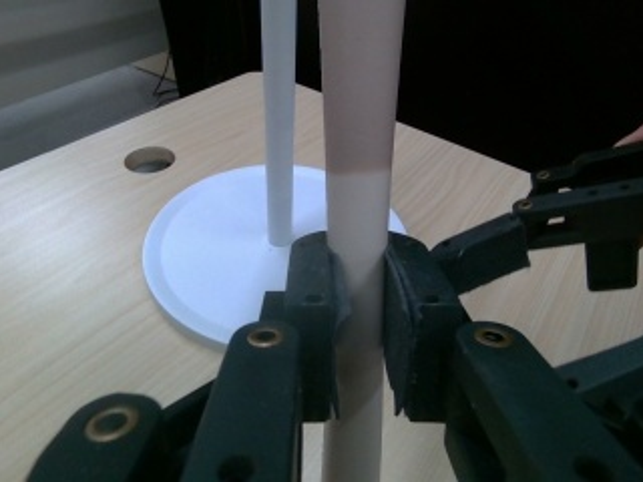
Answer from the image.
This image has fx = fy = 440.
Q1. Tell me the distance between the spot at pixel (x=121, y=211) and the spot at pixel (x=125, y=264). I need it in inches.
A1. roughly 2.6in

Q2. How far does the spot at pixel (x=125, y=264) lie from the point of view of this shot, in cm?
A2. roughly 33.1cm

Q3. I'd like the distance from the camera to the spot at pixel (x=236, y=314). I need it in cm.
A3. roughly 29.1cm

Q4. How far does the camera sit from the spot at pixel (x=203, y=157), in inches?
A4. roughly 17.5in

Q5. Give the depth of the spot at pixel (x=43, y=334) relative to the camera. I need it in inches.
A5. roughly 11.0in

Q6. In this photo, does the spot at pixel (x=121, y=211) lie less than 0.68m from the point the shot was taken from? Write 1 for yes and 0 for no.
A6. 1

